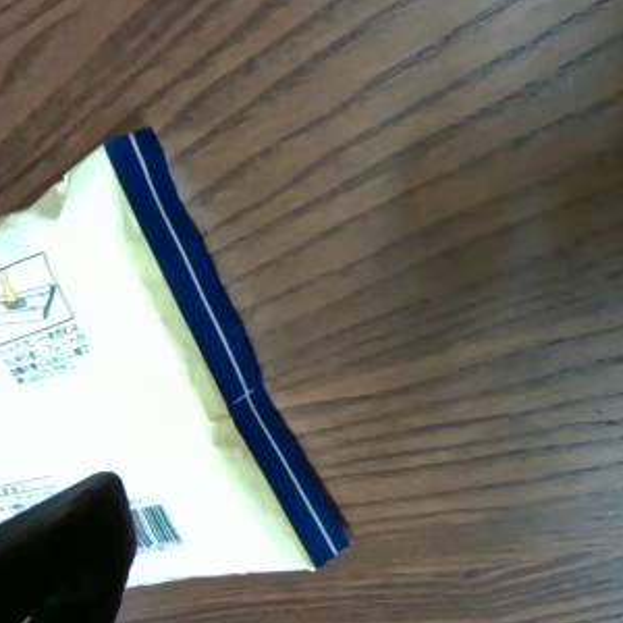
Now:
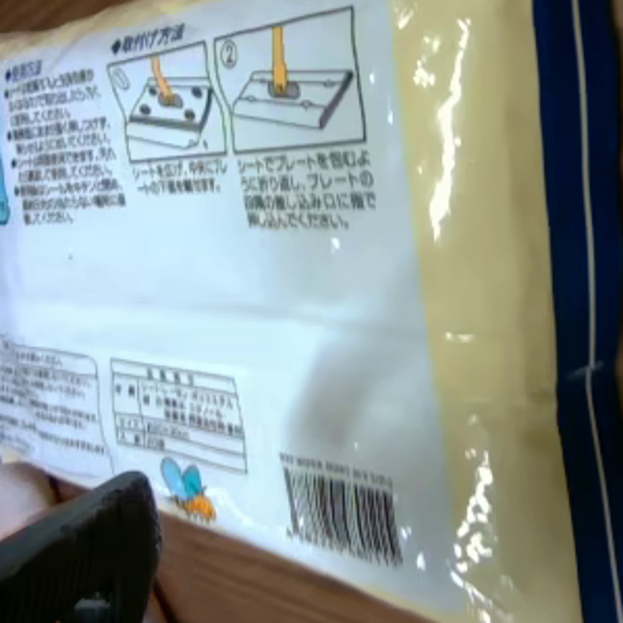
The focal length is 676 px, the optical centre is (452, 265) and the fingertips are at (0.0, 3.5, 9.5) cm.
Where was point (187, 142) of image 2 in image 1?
out of view
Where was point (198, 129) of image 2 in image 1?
out of view
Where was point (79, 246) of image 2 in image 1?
out of view
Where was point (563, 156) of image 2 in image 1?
[187, 293]
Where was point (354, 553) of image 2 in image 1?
[155, 549]
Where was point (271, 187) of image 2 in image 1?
[24, 360]
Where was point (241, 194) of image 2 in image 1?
[7, 369]
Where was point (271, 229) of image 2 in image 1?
[33, 382]
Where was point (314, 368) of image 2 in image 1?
[86, 451]
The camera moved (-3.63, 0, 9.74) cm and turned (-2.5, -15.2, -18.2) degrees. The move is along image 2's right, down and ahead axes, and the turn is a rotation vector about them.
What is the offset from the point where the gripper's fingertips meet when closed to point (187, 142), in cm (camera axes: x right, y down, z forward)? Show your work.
Same point in image 1: out of view, so can't triangulate
Estimated depth ≈ 12.2 cm
Right of the camera = (x − centre x) × depth ÷ focal length = (187 − 452) × 12.2 ÷ 676 = -4.8 cm
Down from the camera = (y − centre y) × depth ÷ focal length = (142 − 265) × 12.2 ÷ 676 = -2.2 cm
Offset = (right, down, depth) − fingertips = (-4.8, -2.2, 12.2) − (0.0, 3.5, 9.5) = (-4.8, -5.7, 2.7) cm
Between the fingers? no
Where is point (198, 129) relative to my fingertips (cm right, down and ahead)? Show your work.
Same point in image 1: out of view, so can't triangulate
Estimated depth ≈ 11.9 cm
Right of the camera = (x − centre x) × depth ÷ focal length = (198 − 452) × 11.9 ÷ 676 = -4.5 cm
Down from the camera = (y − centre y) × depth ÷ focal length = (129 − 265) × 11.9 ÷ 676 = -2.4 cm
Offset = (right, down, depth) − fingertips = (-4.5, -2.4, 11.9) − (0.0, 3.5, 9.5) = (-4.5, -5.9, 2.4) cm
Between the fingers? no
